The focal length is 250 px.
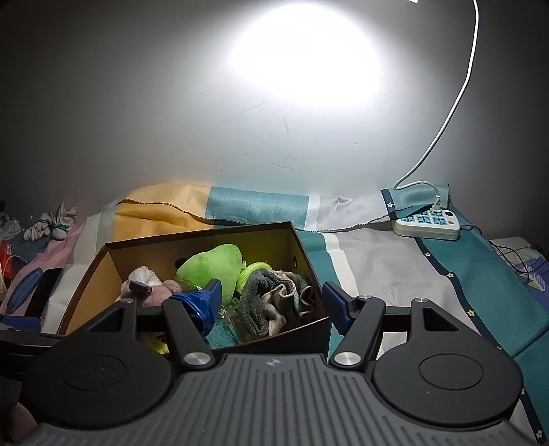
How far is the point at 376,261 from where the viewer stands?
1.505ft

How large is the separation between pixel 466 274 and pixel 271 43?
62.5 centimetres

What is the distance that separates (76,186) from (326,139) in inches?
28.73

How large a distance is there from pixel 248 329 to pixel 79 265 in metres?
0.42

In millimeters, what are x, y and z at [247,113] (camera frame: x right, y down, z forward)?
(-62, -247, 541)

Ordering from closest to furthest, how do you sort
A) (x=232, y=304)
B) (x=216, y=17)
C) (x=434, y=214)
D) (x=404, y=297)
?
(x=232, y=304), (x=404, y=297), (x=216, y=17), (x=434, y=214)

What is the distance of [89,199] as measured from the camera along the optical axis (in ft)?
2.04

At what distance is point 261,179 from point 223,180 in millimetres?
95

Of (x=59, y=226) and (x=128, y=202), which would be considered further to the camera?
(x=59, y=226)

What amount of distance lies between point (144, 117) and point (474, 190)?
96.2cm

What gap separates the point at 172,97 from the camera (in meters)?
0.51

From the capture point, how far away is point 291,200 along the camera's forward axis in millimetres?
601

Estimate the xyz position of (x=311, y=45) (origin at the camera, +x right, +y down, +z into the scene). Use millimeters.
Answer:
(81, -395, 466)

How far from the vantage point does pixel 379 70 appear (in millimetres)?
488

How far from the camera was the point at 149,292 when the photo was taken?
21.0 cm

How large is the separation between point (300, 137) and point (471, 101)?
522 mm

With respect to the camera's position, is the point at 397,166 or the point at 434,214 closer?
the point at 434,214

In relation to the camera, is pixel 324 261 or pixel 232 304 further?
pixel 324 261

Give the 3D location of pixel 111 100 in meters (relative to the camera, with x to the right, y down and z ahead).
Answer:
(-0.418, -0.312, 0.500)

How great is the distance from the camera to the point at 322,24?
440 mm

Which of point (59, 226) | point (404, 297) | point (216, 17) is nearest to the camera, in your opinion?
point (404, 297)

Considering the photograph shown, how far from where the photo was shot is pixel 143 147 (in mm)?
564

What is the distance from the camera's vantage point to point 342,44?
46.2cm
